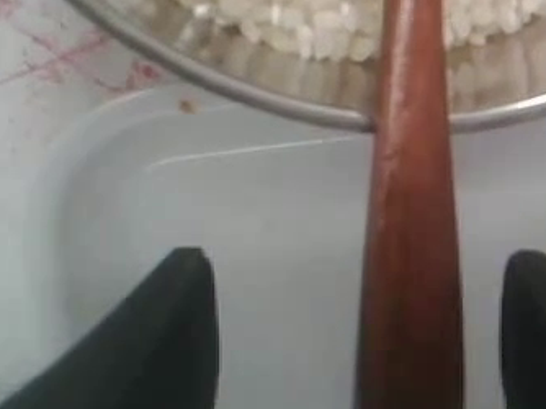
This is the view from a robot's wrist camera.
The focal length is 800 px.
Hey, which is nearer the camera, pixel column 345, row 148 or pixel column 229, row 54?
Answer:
pixel column 229, row 54
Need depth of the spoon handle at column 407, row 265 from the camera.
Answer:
about 10.4 cm
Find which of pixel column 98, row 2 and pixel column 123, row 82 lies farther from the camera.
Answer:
pixel column 123, row 82
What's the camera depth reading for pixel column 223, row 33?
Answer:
about 11.9 cm
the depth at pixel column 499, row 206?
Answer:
about 18.6 cm
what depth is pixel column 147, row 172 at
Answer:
about 17.5 cm
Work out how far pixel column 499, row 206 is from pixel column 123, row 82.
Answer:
about 8.9 cm
